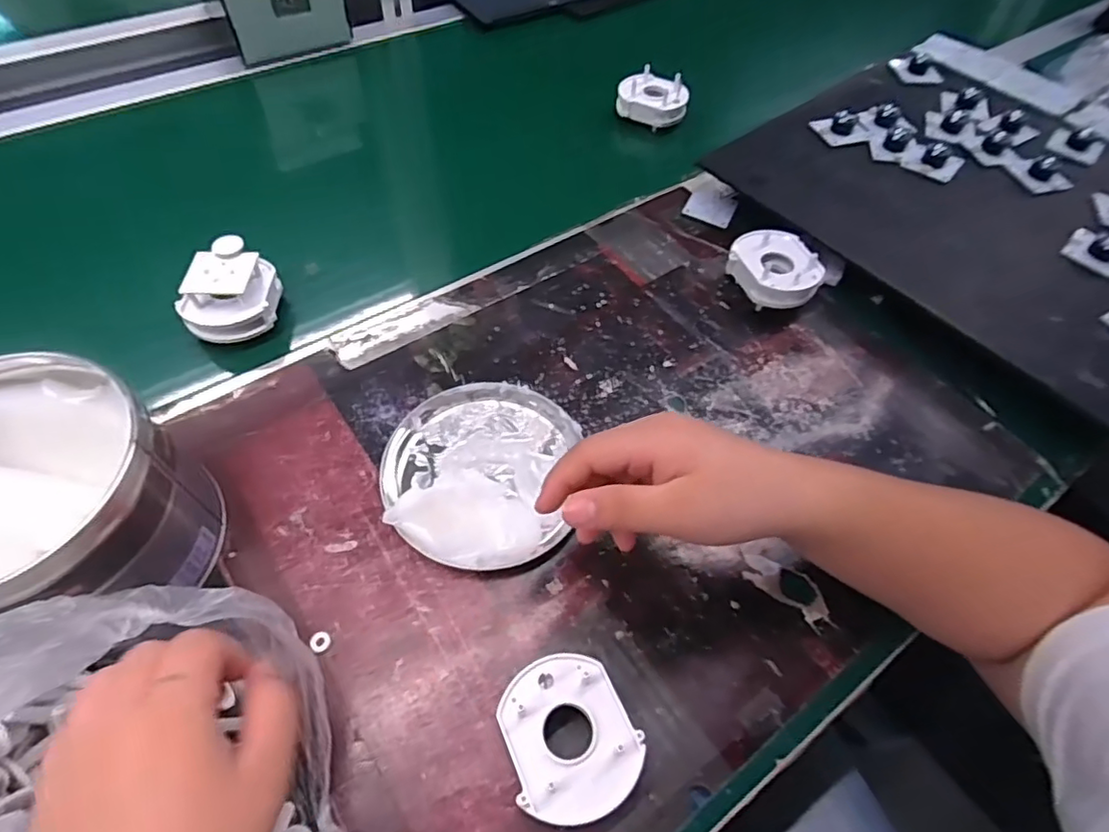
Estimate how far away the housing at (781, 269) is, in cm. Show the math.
Endpoints: (725, 271), (826, 271)
Physical span ≈ 8.1 cm
Span in the image = 826 - 725 = 101 px
Focal length ≈ 600 px
Distance from the camera = focal length × physical span / span in the image = 600 × 8.1 / 101 = 48.1 cm
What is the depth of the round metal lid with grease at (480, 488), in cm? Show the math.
Endpoints: (389, 441), (581, 440)
Physical span ≈ 12.1 cm
Span in the image = √((581 - 389)² + (441 - 440)²) = 192 px
Distance from the camera = focal length × physical span / span in the image = 600 × 12.1 / 192 = 37.8 cm
